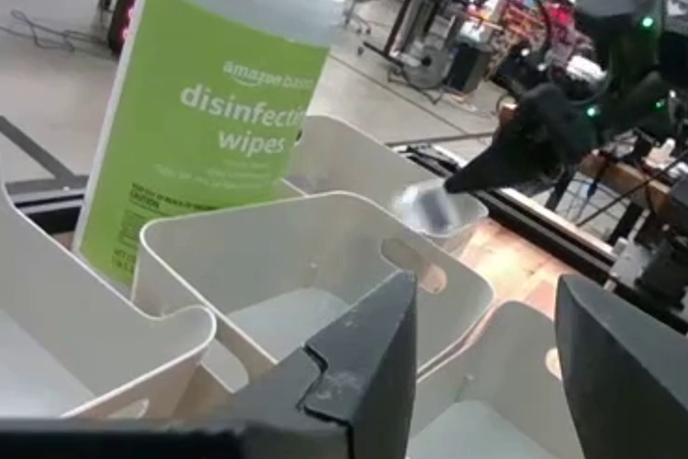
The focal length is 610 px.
Input: How much should the claw move across and up or down to aim at the disinfecting wipes canister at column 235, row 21, in millimeters? Return JSON. Count right and down as positive.
Output: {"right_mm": -110, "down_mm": -40}
Input: How far is it, along the gripper's heading, from the fingertips to the disinfecting wipes canister, in millimeters? Return JSON.
Output: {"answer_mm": 214}
